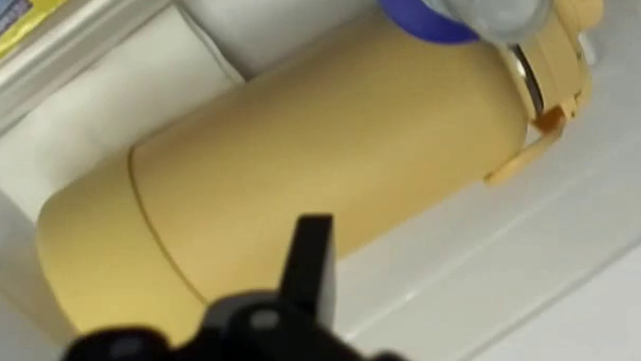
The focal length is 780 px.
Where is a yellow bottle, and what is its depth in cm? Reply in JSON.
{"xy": [391, 119], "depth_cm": 31.5}
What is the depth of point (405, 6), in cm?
24.2
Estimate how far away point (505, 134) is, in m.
0.329
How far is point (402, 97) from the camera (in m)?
0.315
